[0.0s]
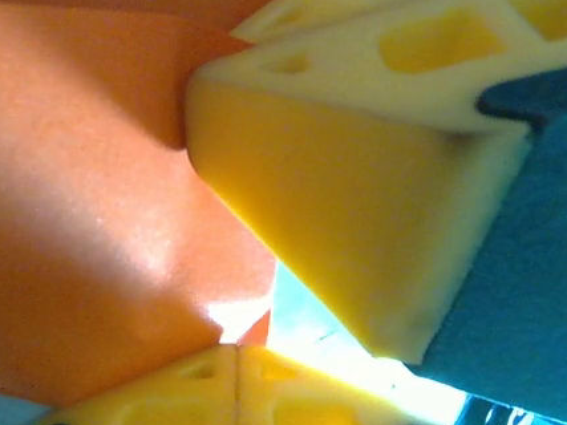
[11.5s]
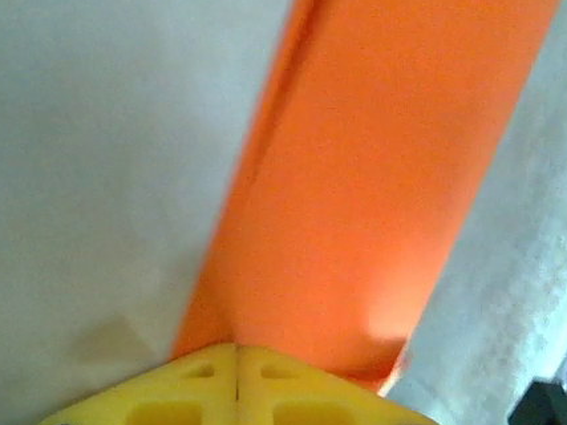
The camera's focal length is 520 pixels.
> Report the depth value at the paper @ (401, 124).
0.116 m
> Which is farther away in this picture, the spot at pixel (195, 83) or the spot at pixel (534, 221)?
the spot at pixel (534, 221)
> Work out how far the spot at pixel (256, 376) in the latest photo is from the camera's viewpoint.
0.079 m
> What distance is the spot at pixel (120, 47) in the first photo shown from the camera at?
0.057 m
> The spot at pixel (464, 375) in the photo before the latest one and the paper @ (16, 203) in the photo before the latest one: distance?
0.055 m
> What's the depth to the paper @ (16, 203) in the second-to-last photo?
0.054 m
